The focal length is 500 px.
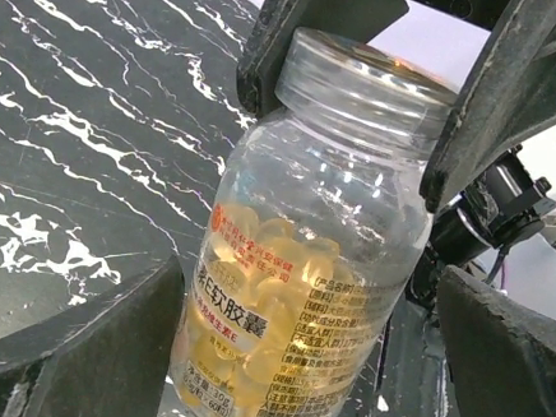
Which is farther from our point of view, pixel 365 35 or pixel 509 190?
pixel 509 190

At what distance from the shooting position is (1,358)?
80mm

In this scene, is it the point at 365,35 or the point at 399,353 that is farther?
the point at 399,353

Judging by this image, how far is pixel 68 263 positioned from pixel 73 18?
0.261m

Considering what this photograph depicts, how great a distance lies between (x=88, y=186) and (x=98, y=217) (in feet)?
0.086

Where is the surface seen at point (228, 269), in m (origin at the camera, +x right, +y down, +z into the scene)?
(-0.010, 0.013, 0.108)

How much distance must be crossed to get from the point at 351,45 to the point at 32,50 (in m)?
0.383

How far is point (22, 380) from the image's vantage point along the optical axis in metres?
0.064

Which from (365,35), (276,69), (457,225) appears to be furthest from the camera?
(457,225)

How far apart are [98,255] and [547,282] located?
617 millimetres

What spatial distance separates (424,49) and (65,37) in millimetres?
482

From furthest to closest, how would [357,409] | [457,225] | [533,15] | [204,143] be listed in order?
[457,225] > [204,143] > [357,409] > [533,15]

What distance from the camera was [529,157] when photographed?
46.8 centimetres

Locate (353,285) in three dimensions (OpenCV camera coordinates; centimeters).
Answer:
(1.6, 1.6, 10.2)

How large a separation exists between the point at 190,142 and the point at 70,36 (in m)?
0.139

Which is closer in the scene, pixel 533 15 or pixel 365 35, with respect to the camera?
pixel 533 15

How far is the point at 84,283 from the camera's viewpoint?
31.9cm

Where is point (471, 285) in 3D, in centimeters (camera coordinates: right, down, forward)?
(4.5, 1.8, 11.3)

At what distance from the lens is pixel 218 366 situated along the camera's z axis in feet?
0.375

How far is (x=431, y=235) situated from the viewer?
54.5 centimetres

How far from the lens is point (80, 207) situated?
13.86 inches

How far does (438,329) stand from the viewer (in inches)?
4.45

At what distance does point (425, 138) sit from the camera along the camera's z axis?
0.096 meters
